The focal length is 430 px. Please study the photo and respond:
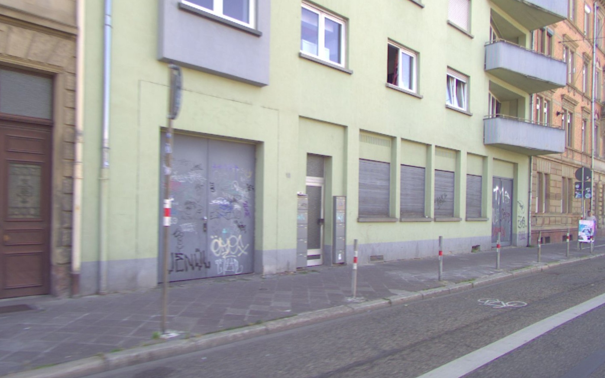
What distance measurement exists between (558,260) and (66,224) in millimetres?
13705

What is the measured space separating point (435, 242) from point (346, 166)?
16.3 ft

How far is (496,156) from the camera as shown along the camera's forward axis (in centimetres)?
1831

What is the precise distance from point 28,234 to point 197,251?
3030mm

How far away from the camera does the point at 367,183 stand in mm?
12261

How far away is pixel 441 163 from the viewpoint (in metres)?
15.1

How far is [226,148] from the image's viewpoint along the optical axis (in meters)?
8.91

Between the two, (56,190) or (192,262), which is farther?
(192,262)

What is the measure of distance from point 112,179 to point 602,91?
3256 centimetres

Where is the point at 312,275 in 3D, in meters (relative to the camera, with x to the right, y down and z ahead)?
(0.19, 1.81, 9.34)

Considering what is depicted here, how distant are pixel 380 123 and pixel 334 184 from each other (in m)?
2.48

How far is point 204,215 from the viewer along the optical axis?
846cm

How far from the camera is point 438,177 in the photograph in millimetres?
15061

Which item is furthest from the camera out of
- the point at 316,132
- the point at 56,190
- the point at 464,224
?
the point at 464,224

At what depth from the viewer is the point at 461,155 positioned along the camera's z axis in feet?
52.3

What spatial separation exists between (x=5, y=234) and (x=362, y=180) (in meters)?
8.65

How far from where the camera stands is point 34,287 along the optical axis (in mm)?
6306

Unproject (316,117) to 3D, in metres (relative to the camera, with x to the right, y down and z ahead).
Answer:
(0.32, -1.65, 10.64)

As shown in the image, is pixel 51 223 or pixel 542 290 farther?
pixel 542 290

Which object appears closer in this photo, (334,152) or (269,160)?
(269,160)

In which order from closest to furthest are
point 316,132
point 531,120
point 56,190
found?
point 56,190
point 316,132
point 531,120

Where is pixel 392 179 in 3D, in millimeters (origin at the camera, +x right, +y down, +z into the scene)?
(2606, -252, 13034)

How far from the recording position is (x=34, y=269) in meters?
6.31
